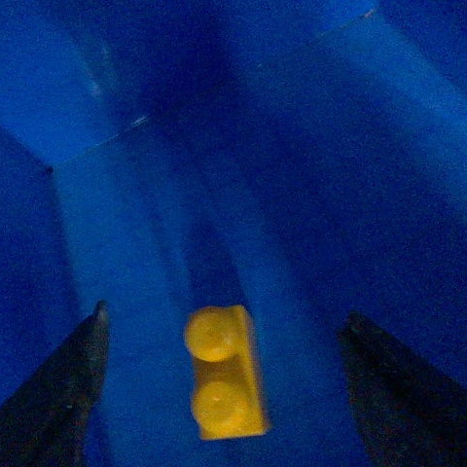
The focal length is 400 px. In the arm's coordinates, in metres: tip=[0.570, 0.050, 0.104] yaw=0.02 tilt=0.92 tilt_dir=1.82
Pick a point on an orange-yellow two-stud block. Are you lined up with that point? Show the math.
Orange-yellow two-stud block: at (225, 372)
Going straight down, the gripper lands at: (282, 361)
Error right in the image ≈ -0.024 m
Error up in the image ≈ -0.007 m
Image right, in the arm's axes = (cos(yaw), sin(yaw)) = (cos(0.02), sin(0.02)) = (1.000, 0.020)
Image up, in the arm's axes = (-sin(yaw), cos(yaw)) = (-0.020, 1.000)
Move = error right × image right + error up × image up = -0.024 × (1.000, 0.020) + (-0.007) × (-0.020, 1.000) = (-0.024, -0.007) m
Target = tip + move = (0.570, 0.050) + (-0.024, -0.007) = (0.546, 0.043) m
Distance to move = √((-0.024)² + (-0.007)²) = 0.025 m
Lined up (within 0.02 m)? 0.025 ≥ 0.02, so no
